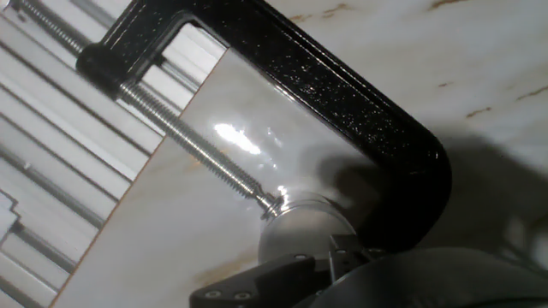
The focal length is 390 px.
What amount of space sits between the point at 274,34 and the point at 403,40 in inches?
4.25

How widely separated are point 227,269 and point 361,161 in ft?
0.469

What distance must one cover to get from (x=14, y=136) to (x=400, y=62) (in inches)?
12.88

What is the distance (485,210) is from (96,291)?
0.328 metres

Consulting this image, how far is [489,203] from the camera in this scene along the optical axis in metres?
0.321

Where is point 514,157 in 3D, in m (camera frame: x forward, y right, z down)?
(0.322, 0.194, 0.002)

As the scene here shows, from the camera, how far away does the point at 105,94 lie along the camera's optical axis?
324 millimetres

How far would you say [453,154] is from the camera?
322 mm

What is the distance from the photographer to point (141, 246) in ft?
1.054

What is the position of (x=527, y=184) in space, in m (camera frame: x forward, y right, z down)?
(0.321, 0.205, 0.024)

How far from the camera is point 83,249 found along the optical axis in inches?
12.77

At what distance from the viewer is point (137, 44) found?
0.309 meters

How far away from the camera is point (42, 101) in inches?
12.75

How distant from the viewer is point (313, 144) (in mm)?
322

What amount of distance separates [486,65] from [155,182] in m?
0.291

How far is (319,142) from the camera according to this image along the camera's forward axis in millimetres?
322

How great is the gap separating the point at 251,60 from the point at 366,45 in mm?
96

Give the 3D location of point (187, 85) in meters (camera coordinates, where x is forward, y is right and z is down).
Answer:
(0.324, -0.077, -0.059)
